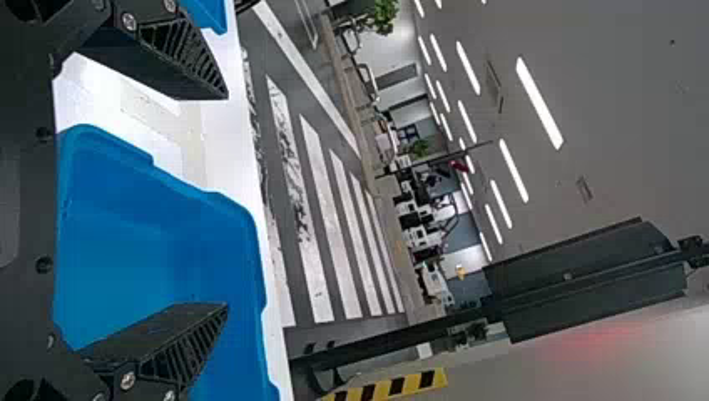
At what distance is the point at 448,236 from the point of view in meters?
8.120

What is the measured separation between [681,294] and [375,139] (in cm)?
633.9

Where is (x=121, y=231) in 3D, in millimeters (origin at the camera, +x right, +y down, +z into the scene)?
(-233, 32, 351)

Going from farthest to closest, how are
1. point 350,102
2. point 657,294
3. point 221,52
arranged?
point 350,102
point 657,294
point 221,52

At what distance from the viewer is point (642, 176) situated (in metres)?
2.942

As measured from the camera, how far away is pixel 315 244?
3150mm

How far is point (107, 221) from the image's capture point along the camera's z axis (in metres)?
0.339

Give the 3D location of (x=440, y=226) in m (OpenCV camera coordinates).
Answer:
(1.794, 0.616, 8.110)

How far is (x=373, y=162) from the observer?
24.574 ft

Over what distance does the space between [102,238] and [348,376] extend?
284.8 centimetres

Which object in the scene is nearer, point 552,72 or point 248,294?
point 248,294

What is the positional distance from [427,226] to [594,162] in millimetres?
4693

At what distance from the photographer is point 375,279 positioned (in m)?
4.886

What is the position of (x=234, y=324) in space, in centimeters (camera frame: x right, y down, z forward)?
(-13.7, 13.8, 39.6)

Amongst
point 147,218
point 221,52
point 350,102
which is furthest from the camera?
point 350,102

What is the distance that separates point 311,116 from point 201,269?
428.6 cm

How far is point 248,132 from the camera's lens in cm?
70.8

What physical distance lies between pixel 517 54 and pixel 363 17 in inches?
141.95

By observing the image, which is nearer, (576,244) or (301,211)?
(576,244)

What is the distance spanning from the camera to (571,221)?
4.727 metres

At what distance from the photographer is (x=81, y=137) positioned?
0.260m

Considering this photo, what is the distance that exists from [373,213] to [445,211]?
2.115 meters

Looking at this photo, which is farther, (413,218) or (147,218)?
(413,218)
